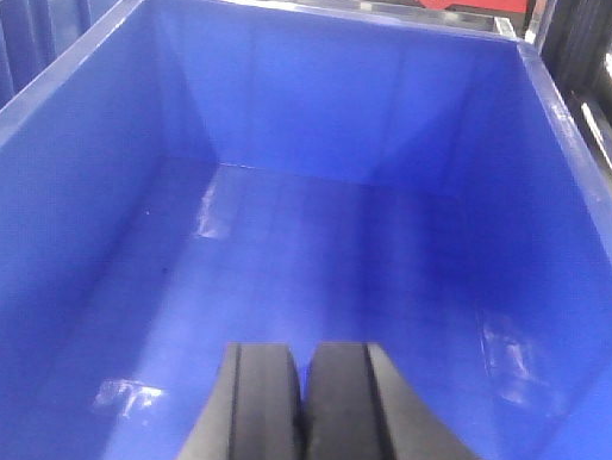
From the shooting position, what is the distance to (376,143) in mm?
579

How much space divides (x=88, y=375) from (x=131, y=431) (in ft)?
0.179

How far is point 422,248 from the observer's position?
0.538 meters

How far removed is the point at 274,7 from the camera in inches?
20.52

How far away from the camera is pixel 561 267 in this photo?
1.160 feet

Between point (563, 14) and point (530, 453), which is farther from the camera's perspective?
point (563, 14)

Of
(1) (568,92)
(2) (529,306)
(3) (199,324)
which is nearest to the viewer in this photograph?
(2) (529,306)

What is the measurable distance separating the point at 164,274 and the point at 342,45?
255 millimetres

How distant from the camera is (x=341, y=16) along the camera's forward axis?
520mm

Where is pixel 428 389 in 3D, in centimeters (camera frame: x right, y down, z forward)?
(8.6, 11.3, 42.0)

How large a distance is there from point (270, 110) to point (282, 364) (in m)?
0.489

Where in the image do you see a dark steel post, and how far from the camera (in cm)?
[572,18], 84.5 cm

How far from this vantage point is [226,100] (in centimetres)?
56.9

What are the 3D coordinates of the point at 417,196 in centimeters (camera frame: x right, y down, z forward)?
(11.3, -3.5, 60.0)

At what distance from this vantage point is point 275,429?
87 mm

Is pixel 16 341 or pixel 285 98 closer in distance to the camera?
pixel 16 341

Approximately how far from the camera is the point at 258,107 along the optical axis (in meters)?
0.570

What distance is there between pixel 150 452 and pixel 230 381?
29.7 centimetres
